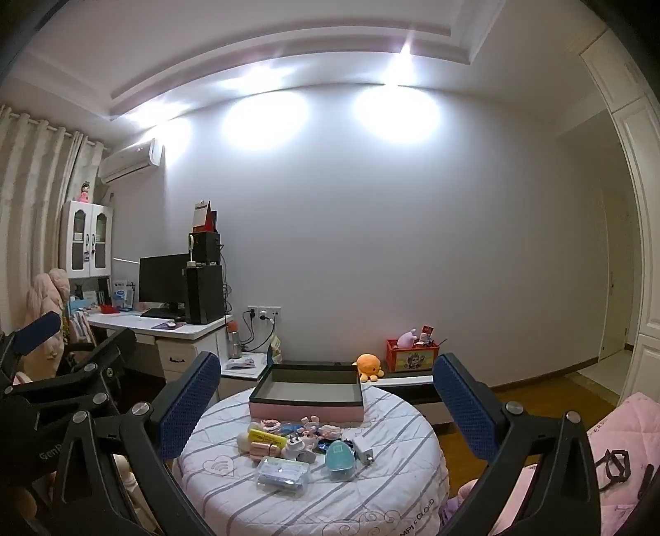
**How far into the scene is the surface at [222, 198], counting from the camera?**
171.7 cm.

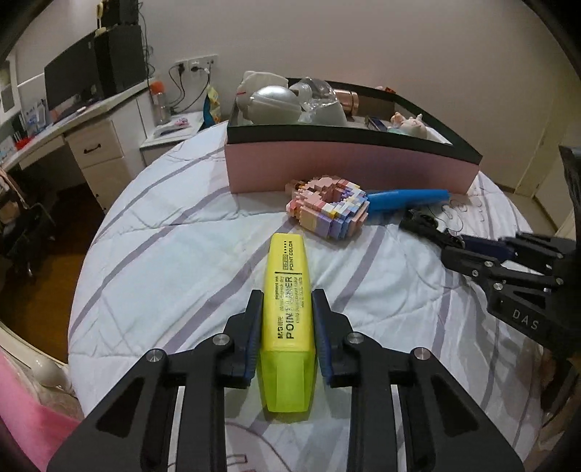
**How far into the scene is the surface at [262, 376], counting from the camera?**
8.6 cm.

